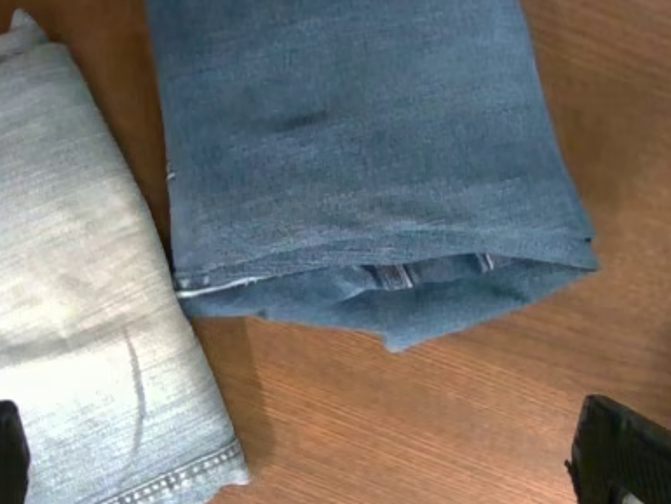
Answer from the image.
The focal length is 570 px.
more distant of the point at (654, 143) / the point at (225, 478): the point at (654, 143)
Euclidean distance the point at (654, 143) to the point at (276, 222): 23 cm
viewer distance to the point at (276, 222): 24 cm
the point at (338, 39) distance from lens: 26 cm
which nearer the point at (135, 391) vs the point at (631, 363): the point at (135, 391)
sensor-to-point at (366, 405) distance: 30 cm
